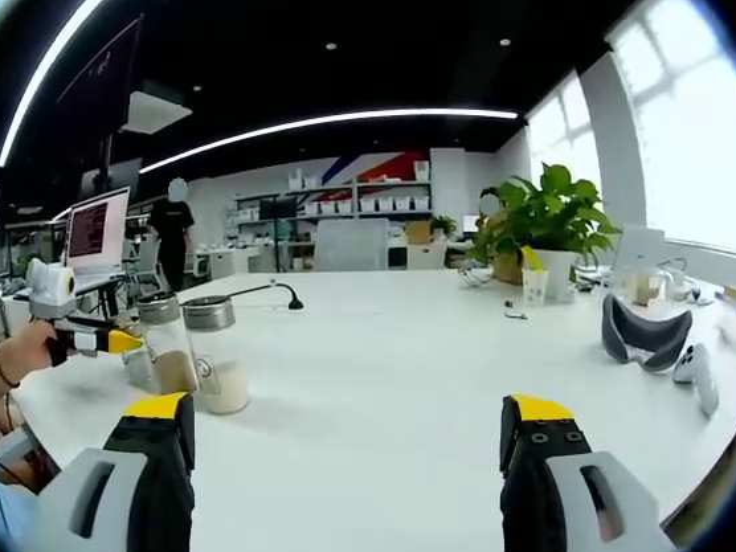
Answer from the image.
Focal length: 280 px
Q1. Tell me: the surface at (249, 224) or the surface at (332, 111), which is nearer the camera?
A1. the surface at (332, 111)

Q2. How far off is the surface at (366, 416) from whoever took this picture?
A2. approx. 260 mm

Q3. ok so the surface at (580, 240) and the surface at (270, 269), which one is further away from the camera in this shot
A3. the surface at (270, 269)

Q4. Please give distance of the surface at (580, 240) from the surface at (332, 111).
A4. approx. 3867 mm

